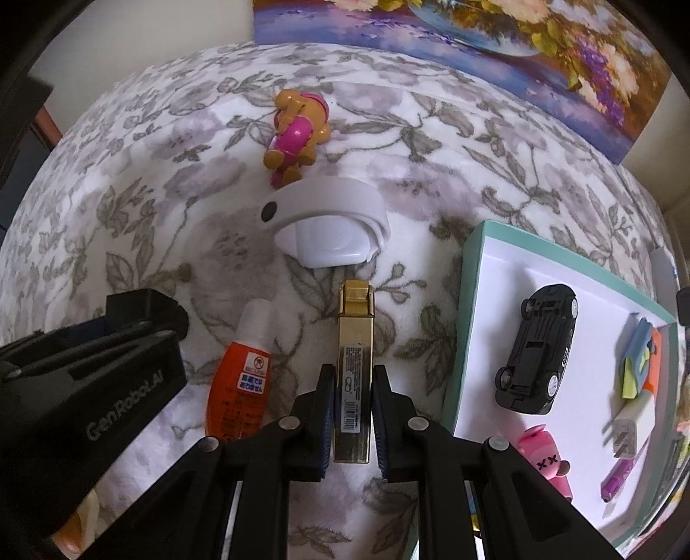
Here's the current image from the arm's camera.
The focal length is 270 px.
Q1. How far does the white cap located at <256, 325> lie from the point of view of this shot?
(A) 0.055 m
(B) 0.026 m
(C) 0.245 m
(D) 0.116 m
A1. D

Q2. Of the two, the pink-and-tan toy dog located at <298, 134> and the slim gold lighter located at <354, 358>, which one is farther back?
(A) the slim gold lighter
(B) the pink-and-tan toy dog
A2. B

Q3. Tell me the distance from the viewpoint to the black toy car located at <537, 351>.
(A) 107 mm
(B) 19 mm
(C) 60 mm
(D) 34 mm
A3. A

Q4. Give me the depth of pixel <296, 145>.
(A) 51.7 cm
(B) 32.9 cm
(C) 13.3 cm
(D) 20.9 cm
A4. C

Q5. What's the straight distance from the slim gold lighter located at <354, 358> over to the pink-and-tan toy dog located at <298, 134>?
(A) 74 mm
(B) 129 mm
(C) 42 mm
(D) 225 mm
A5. B

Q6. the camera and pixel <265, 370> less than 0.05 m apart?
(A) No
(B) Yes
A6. A

